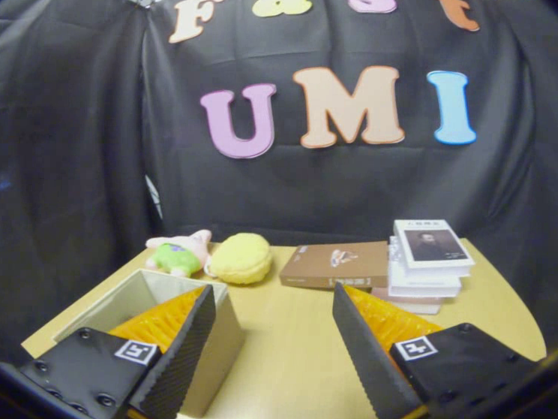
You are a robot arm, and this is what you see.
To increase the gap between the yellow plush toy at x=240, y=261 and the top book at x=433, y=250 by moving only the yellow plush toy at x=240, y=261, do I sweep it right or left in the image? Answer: left
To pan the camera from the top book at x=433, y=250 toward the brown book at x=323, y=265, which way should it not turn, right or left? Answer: right
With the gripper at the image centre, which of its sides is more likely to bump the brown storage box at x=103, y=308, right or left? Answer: left
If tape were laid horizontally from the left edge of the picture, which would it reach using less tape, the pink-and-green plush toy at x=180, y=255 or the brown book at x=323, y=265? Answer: the pink-and-green plush toy
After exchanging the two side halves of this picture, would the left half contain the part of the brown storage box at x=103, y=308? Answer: no
